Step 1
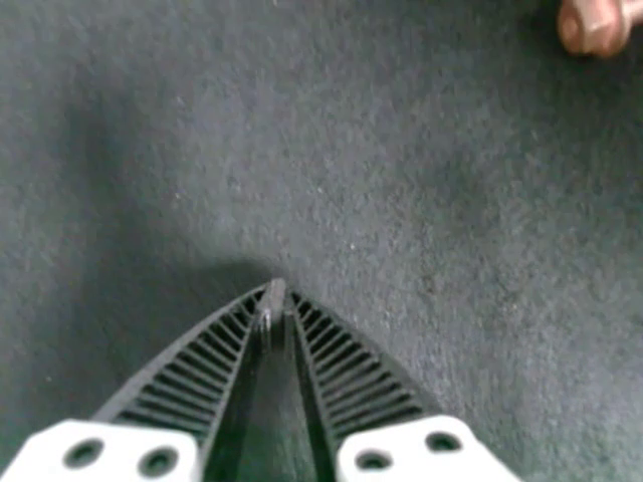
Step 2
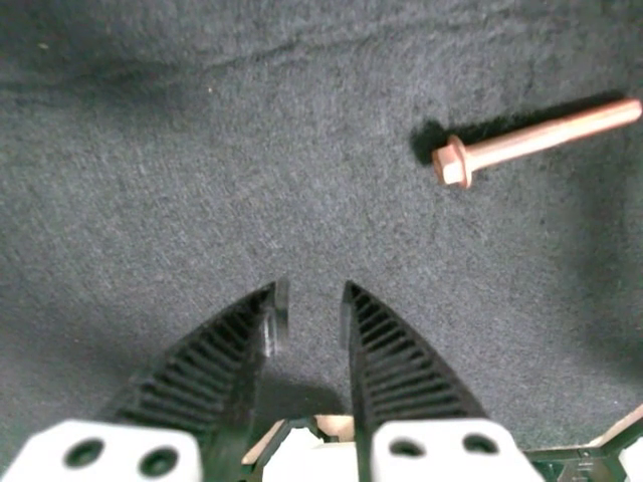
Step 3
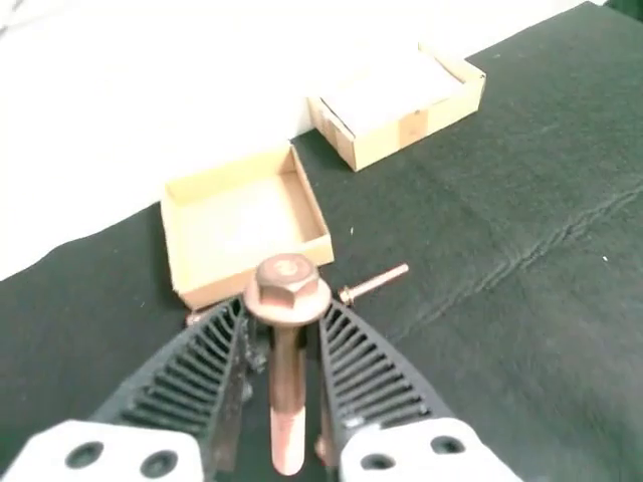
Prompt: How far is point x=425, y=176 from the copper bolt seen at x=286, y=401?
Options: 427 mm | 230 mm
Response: 427 mm

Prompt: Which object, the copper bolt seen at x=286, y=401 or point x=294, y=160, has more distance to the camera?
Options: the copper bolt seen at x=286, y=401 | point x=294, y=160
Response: point x=294, y=160

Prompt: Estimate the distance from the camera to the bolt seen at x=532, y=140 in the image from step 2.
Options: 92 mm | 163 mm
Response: 163 mm

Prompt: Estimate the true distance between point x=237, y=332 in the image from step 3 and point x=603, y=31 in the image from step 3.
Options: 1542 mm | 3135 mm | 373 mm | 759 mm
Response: 759 mm

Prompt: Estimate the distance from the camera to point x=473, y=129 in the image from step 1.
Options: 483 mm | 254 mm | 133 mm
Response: 133 mm

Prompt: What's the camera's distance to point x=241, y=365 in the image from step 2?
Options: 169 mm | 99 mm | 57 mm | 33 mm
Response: 99 mm

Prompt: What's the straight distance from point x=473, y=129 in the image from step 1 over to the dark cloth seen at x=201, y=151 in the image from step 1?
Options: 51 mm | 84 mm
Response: 84 mm

